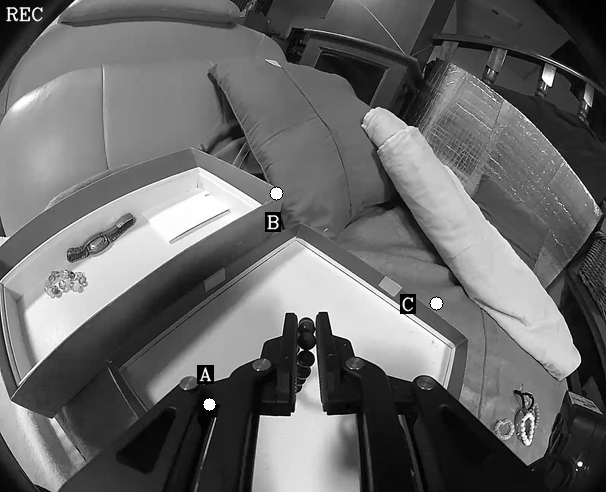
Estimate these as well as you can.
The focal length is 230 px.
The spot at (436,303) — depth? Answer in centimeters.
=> 31.8
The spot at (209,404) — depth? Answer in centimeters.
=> 6.5
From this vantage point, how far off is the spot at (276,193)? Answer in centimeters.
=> 27.9
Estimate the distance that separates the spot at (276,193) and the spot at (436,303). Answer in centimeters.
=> 28.8
